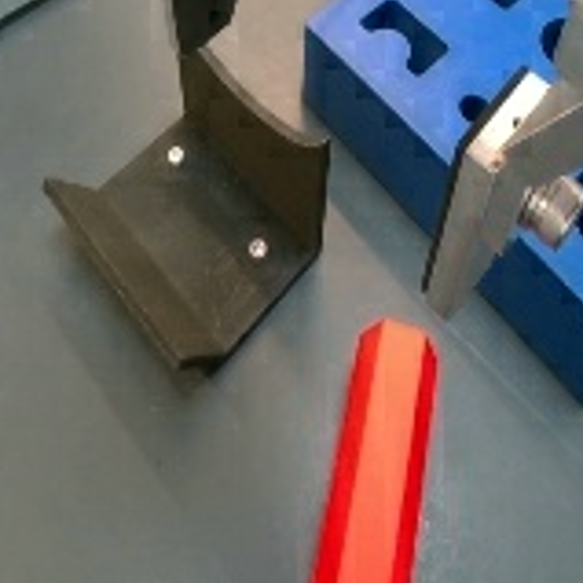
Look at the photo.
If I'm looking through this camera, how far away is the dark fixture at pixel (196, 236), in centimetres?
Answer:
33.7 centimetres
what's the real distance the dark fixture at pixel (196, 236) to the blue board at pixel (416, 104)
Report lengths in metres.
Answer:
0.140 metres
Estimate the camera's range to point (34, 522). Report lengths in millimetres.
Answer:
276 millimetres
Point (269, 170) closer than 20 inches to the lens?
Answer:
Yes
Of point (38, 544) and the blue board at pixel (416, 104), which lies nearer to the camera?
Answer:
Point (38, 544)
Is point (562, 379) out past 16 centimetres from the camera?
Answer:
Yes
